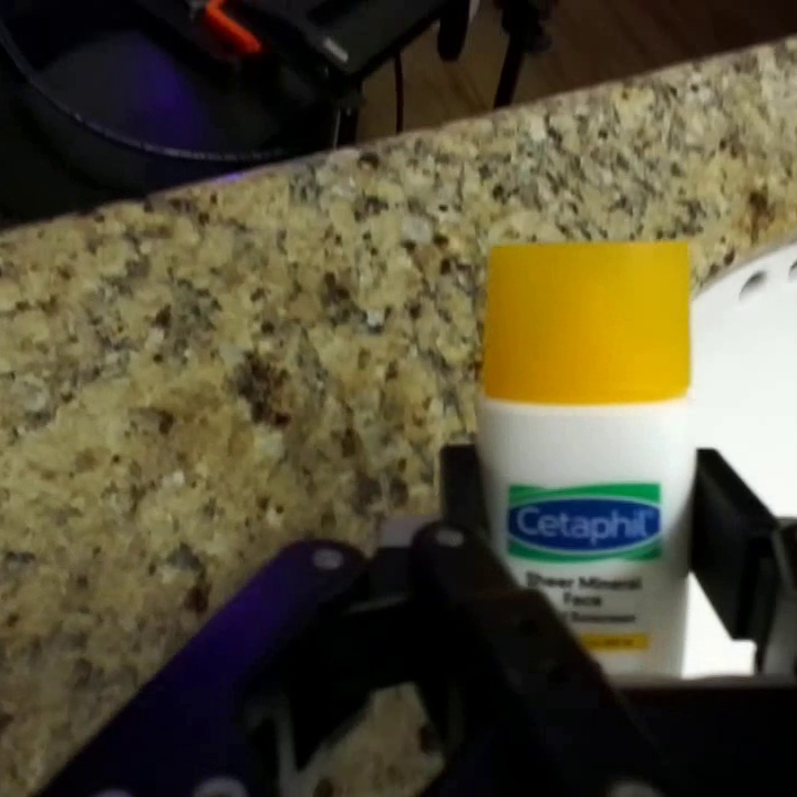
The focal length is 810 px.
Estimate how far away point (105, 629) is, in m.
0.219
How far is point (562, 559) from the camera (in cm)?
14.7
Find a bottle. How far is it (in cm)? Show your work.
Location: (588, 438)
Opposite edges: (479, 459), (695, 459)
Size in pixels = 695 - 479 = 216 px
True size ≈ 3.9 cm
Distance = focal length × true size / size in pixels = 810 × 3.9 / 216 = 14.6 cm
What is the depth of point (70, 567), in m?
0.225
